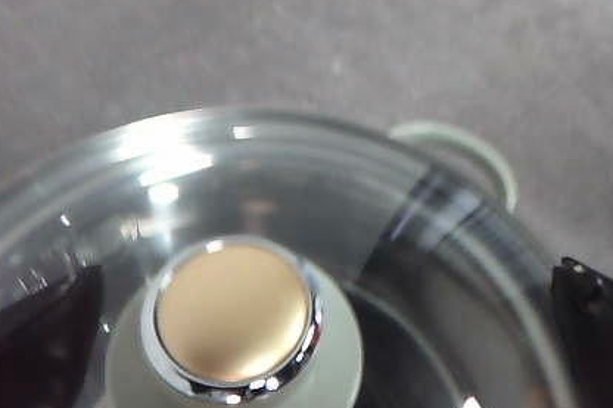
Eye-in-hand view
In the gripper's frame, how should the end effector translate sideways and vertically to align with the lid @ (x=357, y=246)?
Right 1.2cm, down 7.4cm.
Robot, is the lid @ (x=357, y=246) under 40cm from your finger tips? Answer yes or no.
Yes.
